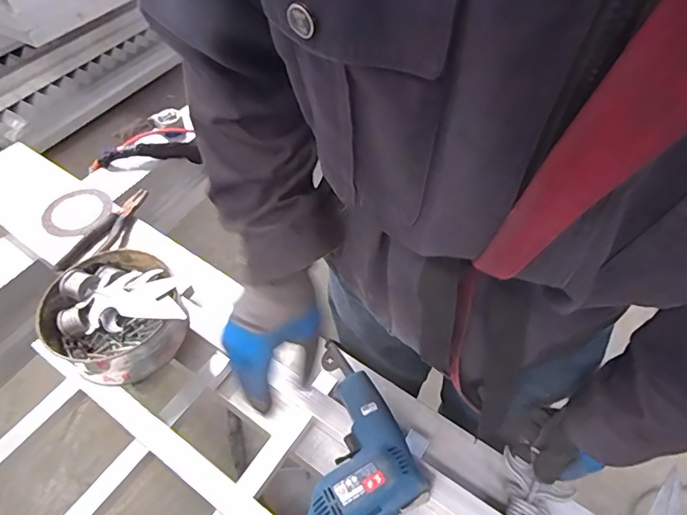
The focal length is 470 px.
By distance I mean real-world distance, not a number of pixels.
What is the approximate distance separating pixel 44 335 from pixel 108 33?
2.06m

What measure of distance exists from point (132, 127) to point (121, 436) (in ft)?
4.57

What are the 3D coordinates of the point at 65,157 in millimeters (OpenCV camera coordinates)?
(-1132, -409, 1907)

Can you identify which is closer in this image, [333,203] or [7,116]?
[333,203]

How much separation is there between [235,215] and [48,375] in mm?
1220

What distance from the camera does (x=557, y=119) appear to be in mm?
192

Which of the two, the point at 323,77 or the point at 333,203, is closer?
the point at 323,77

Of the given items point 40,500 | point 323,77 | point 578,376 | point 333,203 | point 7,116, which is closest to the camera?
point 323,77

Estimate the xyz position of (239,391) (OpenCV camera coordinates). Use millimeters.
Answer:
(-137, 176, 616)

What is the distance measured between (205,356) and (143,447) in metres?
0.13

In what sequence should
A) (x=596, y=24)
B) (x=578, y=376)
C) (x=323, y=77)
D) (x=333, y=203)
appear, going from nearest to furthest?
(x=596, y=24) < (x=323, y=77) < (x=333, y=203) < (x=578, y=376)

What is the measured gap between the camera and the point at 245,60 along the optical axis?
0.36m

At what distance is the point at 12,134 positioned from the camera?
6.315 feet

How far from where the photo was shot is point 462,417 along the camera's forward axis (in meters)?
0.79

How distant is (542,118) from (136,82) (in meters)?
2.27

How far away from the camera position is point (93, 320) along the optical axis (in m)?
0.57

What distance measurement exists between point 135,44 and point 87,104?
1.641 ft

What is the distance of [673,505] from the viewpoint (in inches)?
20.08

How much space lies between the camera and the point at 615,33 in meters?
0.16

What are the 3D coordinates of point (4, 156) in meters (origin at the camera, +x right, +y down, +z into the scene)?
(-0.669, -0.199, 0.923)

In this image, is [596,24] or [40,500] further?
[40,500]

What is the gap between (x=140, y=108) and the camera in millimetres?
2122

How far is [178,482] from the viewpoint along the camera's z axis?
1186 mm
